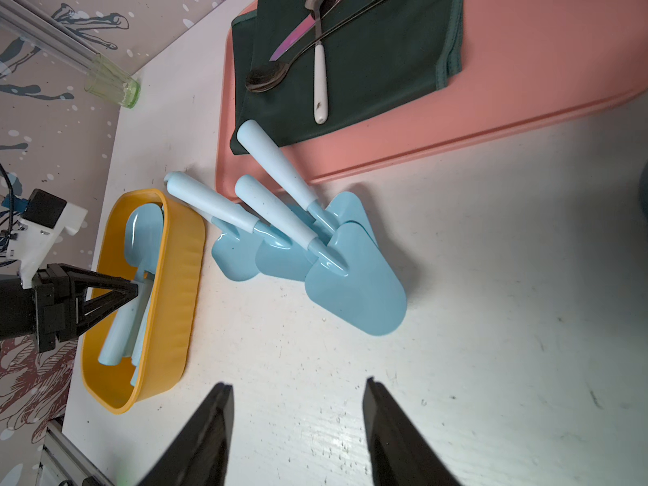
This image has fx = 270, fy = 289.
**how to center the jaws on the knife? left or right, up or down, how much**
Right 0.2 in; up 5.9 in

**lateral/vertical alignment correction for the green cloth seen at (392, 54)**
Right 3.4 in; up 4.6 in

**Please report the up or down distance, in the wrist camera image, between the gripper's pointing line and the pink tray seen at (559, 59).**
Up 4.2 in

**the yellow box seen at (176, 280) less than 20 in from the end effector fingertips
(yes/no)**
Yes

**The pink tray - right of the hand or not? (yes/no)**
Yes

**What distance along the pointing axis separates the jaws from the pink tray?**
6.0 in

